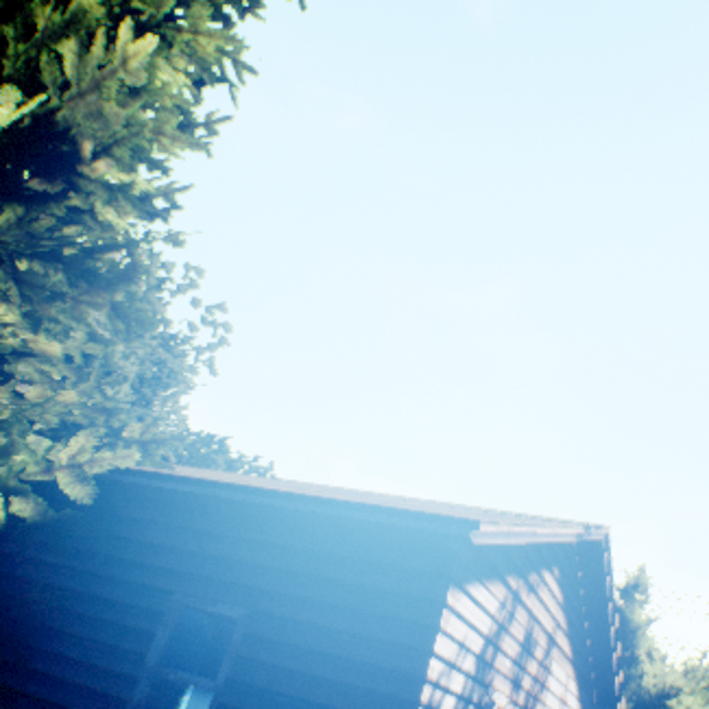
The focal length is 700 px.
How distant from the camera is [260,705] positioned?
6.69 metres

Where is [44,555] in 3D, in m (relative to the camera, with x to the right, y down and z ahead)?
(-3.72, 2.52, 8.96)

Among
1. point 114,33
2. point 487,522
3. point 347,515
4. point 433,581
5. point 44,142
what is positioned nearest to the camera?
point 487,522

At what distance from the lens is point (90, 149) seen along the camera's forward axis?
8.59 meters

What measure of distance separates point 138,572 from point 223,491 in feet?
7.37

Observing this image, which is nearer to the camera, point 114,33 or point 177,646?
point 114,33

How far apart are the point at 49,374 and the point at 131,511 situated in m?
1.90

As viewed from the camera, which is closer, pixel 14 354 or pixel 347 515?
pixel 347 515

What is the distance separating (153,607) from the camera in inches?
310

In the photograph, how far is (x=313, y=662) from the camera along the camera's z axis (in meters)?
6.71

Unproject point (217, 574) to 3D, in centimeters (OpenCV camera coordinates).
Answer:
(-147, 246, 775)

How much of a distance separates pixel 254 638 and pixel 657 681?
16.2m

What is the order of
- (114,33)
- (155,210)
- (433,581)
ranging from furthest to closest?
(155,210)
(114,33)
(433,581)

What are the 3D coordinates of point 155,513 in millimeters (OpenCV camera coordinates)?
(-2310, 1954, 8596)

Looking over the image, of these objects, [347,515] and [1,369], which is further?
[1,369]

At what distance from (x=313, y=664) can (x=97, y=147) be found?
6269 mm

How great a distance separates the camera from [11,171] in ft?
30.6

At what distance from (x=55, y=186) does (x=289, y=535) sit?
5002 millimetres

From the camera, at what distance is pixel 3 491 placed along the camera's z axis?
6385 millimetres

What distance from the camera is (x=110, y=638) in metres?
7.88

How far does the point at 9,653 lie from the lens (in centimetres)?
834

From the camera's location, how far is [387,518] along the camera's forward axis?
5867 mm

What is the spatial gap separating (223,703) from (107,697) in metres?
1.43
